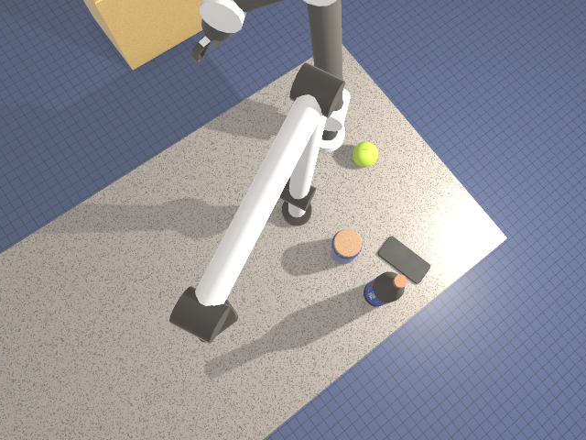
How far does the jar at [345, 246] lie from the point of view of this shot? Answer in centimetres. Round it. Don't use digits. one hundred twenty-six centimetres
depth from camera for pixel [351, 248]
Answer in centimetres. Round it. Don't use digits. one hundred twenty-six centimetres
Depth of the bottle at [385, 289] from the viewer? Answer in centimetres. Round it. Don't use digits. one hundred thirteen centimetres
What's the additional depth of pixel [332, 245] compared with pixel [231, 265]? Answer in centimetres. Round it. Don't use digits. fifty-two centimetres
